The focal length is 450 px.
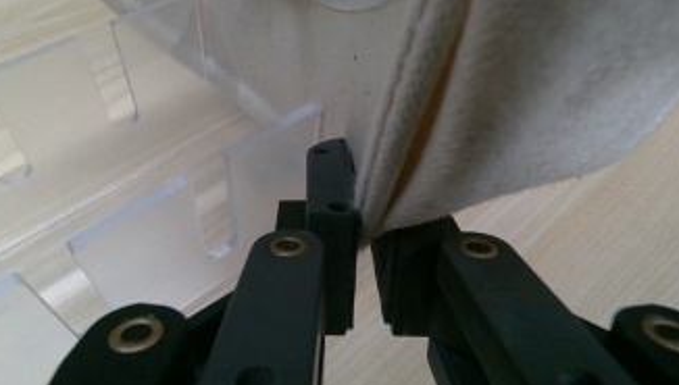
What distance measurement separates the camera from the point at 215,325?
0.07m

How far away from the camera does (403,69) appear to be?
6.7 centimetres

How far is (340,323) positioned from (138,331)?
41 millimetres

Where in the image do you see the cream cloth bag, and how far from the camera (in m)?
[555,65], 0.062 m

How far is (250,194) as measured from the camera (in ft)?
0.36

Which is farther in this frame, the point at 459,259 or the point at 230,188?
the point at 230,188

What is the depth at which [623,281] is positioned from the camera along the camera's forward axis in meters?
0.17

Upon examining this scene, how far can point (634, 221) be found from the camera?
0.19 m

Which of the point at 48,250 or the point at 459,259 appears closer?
the point at 459,259

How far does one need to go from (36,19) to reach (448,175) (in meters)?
0.24

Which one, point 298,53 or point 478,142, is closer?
point 478,142

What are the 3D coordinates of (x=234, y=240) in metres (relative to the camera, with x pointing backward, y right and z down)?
(-0.131, -0.031, 0.014)

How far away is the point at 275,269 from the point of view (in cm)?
7.1

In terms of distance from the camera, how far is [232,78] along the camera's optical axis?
0.537 ft

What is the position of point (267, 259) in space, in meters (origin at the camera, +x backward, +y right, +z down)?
(-0.074, -0.012, 0.011)

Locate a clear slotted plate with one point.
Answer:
(146, 234)

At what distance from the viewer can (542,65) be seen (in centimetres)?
6.1

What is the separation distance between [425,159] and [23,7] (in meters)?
0.25

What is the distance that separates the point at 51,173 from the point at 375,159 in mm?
129
